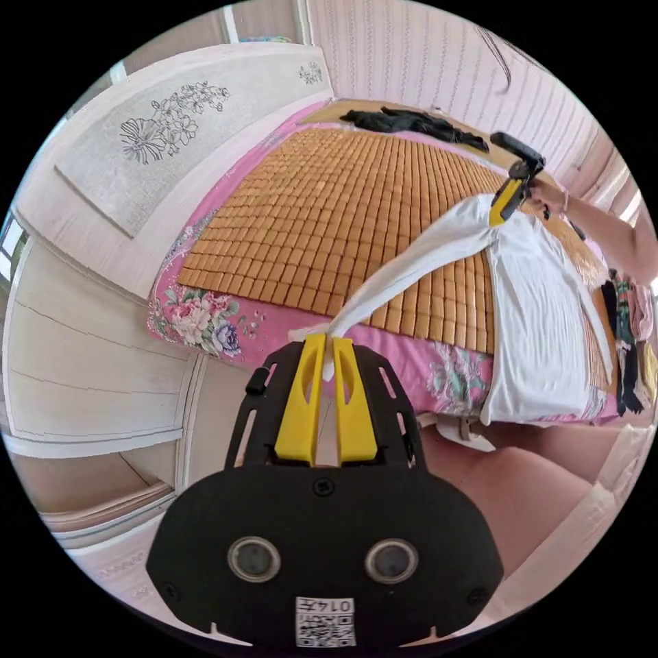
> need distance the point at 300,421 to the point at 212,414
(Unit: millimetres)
1192 millimetres
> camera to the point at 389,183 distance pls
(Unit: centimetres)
46.0 centimetres
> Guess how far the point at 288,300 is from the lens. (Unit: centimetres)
36.5 centimetres
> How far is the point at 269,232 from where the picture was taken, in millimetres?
417 millimetres
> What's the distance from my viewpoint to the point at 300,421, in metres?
0.070 metres
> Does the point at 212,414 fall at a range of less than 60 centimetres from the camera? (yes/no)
no
